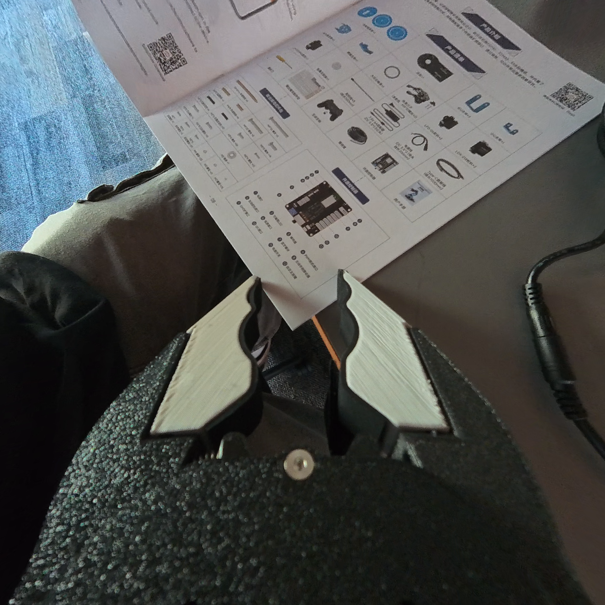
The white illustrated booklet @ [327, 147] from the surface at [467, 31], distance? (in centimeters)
approximately 15.9 cm
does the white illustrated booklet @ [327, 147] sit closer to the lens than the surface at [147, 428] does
no
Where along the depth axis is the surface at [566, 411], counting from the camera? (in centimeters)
approximately 11.9 cm
